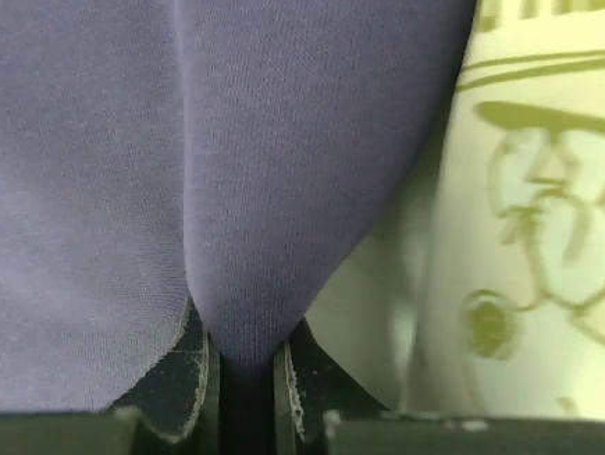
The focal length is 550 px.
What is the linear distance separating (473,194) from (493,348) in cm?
2.6

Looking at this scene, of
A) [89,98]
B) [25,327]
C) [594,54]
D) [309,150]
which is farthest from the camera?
[25,327]

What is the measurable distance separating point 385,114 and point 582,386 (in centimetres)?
5.7

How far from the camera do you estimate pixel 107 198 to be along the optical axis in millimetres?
137

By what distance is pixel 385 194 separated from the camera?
4.61 inches

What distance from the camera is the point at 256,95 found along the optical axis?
0.351ft

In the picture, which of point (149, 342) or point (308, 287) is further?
point (149, 342)

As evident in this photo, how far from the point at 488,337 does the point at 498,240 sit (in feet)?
0.055

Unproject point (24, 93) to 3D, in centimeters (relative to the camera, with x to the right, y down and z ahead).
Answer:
(-7.2, -3.4, 13.5)

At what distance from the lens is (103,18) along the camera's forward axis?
0.126 meters

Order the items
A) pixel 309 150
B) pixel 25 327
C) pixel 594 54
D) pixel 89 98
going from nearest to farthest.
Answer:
pixel 594 54
pixel 309 150
pixel 89 98
pixel 25 327

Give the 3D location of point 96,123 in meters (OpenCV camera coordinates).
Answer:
(-0.052, -0.026, 0.133)

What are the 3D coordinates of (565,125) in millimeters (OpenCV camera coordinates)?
(38, -15, 81)

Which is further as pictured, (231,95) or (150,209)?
(150,209)

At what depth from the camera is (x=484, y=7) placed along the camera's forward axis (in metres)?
0.094

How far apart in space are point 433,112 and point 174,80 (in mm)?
58

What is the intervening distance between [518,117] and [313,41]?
0.127 feet

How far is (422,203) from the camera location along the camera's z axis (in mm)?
122

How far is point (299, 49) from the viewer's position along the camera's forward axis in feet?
0.338

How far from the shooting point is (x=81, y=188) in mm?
138

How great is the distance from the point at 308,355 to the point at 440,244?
0.109ft

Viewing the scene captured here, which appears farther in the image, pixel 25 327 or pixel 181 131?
pixel 25 327

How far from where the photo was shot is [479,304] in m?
0.096
